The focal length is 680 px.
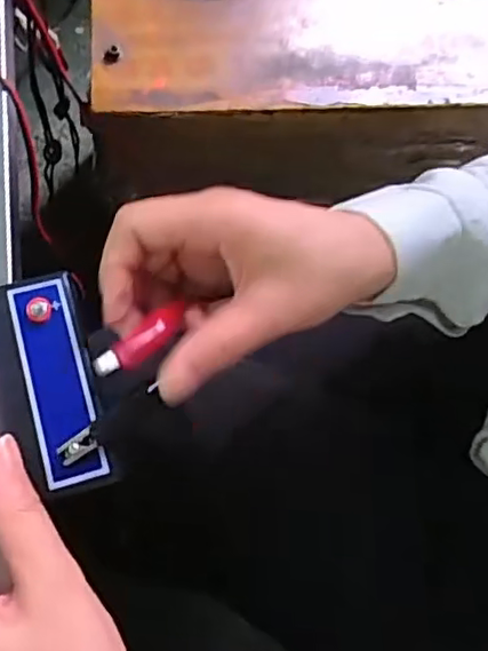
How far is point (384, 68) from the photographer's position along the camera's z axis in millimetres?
522

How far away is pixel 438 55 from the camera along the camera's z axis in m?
0.53

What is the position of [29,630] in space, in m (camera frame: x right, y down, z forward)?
(-0.074, 0.101, 0.243)

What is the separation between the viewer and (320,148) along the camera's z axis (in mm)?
570

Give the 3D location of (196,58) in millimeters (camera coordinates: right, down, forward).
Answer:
(-37, -207, 505)

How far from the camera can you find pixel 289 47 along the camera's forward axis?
20.48 inches

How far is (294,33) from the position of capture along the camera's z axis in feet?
1.71

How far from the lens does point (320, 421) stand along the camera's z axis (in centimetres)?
49.5

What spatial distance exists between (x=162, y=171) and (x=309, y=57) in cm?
16.2

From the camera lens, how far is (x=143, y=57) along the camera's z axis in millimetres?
492

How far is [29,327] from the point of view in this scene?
0.30 m

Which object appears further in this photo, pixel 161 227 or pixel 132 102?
pixel 132 102

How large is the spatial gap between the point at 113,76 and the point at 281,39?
0.452 feet

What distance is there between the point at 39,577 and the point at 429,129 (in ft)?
1.47

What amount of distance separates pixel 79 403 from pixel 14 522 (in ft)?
0.18

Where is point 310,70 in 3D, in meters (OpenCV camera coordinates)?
(0.051, -0.198, 0.515)

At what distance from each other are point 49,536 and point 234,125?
348 mm

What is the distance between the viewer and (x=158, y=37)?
501 millimetres

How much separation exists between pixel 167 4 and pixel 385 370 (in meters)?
0.32
